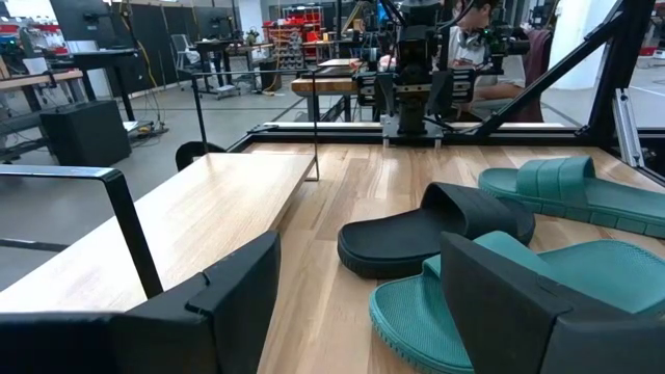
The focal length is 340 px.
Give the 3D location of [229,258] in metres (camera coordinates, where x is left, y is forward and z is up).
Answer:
(0.026, 0.084, -0.017)

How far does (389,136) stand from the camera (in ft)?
2.43

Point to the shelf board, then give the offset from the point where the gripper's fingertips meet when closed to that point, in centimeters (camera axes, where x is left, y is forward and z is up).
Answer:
(178, 222), offset (19.5, 28.8, -2.0)

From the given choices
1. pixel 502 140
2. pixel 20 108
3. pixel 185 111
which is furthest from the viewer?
pixel 185 111

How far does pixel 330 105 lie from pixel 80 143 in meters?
2.34

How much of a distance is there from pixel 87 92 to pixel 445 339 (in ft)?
14.61

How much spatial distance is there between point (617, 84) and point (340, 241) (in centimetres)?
63.1

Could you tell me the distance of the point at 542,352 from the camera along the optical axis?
2.39 inches

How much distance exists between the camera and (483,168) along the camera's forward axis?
61.0 centimetres

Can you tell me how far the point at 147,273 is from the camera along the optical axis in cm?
18.1

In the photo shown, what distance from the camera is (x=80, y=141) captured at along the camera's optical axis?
9.796ft

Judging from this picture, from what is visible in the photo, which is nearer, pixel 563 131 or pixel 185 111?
pixel 563 131

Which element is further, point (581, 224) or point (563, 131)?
point (563, 131)

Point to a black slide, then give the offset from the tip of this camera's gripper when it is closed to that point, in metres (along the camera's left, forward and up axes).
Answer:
(436,222), offset (-0.109, 0.284, -0.020)

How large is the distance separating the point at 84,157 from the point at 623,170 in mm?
3707

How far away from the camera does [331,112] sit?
2.27 metres

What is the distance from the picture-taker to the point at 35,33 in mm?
3346

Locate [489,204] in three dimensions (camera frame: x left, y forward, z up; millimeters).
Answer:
(-174, 377, -16)

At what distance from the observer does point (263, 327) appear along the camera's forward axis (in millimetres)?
88
